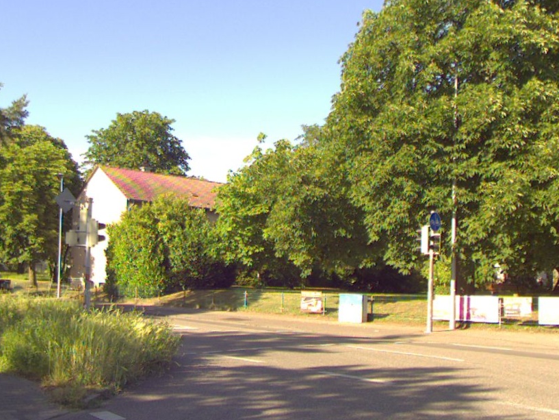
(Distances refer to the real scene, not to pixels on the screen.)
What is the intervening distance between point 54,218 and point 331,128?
1442 inches

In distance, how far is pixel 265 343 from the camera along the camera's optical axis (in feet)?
48.4

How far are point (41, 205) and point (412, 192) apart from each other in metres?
37.1

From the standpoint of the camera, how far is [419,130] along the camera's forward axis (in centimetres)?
2393

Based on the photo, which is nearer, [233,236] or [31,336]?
[31,336]

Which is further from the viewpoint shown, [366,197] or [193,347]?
[366,197]

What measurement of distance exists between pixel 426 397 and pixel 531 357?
18.9 feet

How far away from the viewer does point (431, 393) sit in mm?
9134

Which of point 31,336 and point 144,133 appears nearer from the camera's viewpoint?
point 31,336

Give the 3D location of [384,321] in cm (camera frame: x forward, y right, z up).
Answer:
(2359, 349, -366)

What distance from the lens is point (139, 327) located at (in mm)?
10279

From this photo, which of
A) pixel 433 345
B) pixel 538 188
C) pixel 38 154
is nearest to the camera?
pixel 433 345

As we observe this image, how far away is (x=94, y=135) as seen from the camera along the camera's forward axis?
251 ft

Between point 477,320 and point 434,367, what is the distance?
41.7ft

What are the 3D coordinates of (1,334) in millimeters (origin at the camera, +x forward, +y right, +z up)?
(9270, -4061, -1734)

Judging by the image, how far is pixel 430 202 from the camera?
24.8 m

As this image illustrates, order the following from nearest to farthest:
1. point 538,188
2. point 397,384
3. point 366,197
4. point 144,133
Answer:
1. point 397,384
2. point 538,188
3. point 366,197
4. point 144,133

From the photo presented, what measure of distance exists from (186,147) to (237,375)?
67.9 m

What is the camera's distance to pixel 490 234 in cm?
2217

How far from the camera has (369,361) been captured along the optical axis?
12.4 m

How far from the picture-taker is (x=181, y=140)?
7724cm

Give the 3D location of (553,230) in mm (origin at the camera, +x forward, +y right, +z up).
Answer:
(21745, 7990, -652)

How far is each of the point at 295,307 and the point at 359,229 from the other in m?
4.37
